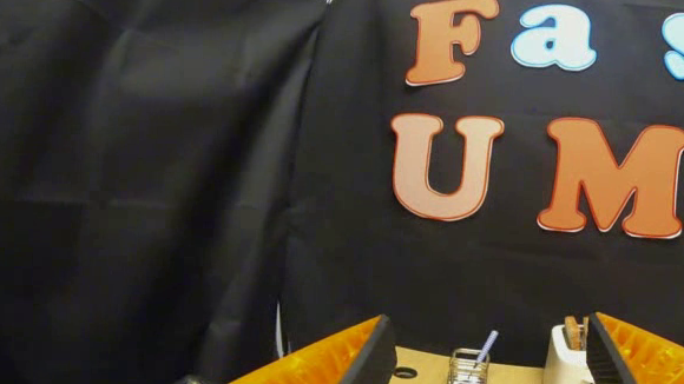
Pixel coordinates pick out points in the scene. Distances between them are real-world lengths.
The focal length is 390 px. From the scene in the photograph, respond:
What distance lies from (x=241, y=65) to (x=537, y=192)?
0.806 meters

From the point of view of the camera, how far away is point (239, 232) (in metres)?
0.975

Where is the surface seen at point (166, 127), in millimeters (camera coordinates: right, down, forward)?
(-396, -139, 772)

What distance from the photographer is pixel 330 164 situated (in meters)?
1.064

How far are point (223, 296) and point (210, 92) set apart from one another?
1.811 feet

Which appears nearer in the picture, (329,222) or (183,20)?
(183,20)

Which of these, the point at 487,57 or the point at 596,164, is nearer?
the point at 596,164

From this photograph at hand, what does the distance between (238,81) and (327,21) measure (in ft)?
1.409

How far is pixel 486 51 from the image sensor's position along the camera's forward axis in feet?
2.940

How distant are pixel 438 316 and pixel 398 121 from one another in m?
0.574

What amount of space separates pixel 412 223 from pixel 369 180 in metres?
0.174

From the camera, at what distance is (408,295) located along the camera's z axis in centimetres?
94.2

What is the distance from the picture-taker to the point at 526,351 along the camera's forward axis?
2.507ft

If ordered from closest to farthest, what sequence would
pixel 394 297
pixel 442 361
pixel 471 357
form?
pixel 471 357 → pixel 442 361 → pixel 394 297

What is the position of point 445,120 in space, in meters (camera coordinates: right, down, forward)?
(0.252, -0.204, 0.920)

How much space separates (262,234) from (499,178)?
2.033 ft

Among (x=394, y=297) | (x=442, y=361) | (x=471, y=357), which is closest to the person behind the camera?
(x=471, y=357)

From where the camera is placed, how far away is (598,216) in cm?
69.1

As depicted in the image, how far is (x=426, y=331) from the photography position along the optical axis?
2.988 feet

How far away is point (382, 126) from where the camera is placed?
1018 mm

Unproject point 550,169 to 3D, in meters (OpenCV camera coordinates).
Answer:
(0.456, -0.055, 0.764)

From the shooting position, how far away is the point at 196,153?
2.793 feet

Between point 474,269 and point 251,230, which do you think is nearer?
point 474,269
